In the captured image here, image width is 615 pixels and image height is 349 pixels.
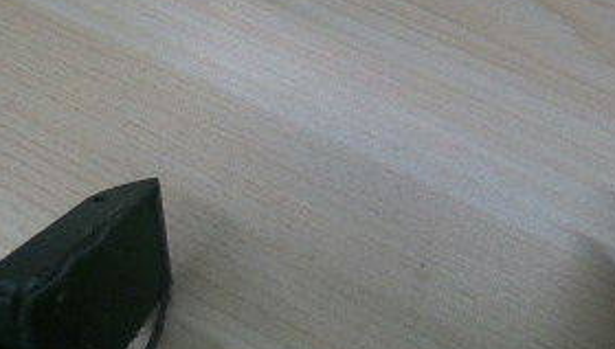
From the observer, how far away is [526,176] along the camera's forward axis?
103mm

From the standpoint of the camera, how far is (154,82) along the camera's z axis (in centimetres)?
12.4

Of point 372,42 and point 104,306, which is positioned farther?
point 372,42

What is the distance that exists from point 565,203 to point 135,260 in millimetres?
86

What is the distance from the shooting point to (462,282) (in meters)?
0.10

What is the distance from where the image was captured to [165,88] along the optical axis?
12.2cm

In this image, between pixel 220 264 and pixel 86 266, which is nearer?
pixel 86 266

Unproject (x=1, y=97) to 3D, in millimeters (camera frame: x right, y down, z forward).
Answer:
(-76, -19, 126)

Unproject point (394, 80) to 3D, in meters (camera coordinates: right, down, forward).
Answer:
(0.022, -0.024, 0.117)

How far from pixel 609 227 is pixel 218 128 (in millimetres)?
90

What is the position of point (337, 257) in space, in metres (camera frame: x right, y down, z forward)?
(0.006, 0.017, 0.099)

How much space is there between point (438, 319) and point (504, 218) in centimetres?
2.6

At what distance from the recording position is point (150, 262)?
3.15 inches

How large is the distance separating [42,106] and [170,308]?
62 millimetres

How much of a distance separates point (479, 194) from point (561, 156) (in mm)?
22

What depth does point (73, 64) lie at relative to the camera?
12.8 cm

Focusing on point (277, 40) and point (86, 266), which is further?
point (277, 40)

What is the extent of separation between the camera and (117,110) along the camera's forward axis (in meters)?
0.12

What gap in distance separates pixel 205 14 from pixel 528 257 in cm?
10.2

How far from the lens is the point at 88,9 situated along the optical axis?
137 millimetres

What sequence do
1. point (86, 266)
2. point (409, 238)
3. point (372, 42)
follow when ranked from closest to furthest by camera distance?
point (86, 266), point (409, 238), point (372, 42)

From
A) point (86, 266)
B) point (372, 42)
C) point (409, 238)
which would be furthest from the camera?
point (372, 42)

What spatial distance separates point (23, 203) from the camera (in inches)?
4.41
